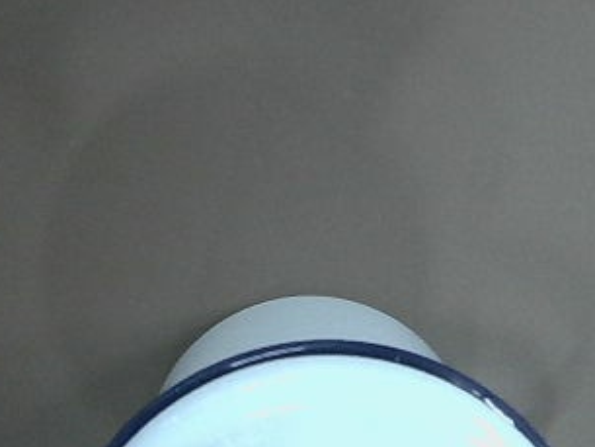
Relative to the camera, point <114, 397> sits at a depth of 28 cm.
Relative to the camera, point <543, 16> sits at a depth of 28 cm.
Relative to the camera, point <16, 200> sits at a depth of 28 cm.
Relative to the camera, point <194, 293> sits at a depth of 28 cm.
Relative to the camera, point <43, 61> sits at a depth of 27 cm.
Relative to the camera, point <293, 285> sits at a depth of 28 cm.
